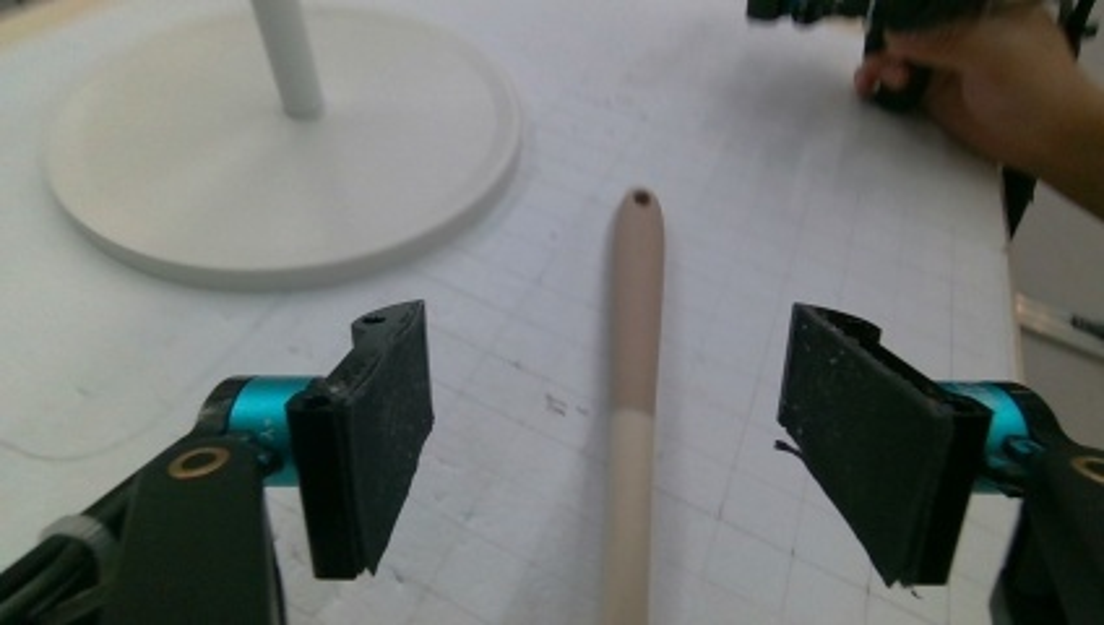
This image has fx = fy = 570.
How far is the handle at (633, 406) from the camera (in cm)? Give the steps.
Actual size ≈ 1.6 cm
Opposite edges: (611, 405), (655, 407)
Apparent size = sqrt((655 - 611)^2 + (407 - 405)^2) = 44 px
Depth = focal length * actual size / apparent size = 570 * 1.6 / 44 = 20.7 cm
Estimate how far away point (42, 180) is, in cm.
24.2
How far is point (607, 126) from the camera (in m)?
0.31
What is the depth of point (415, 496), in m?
0.18
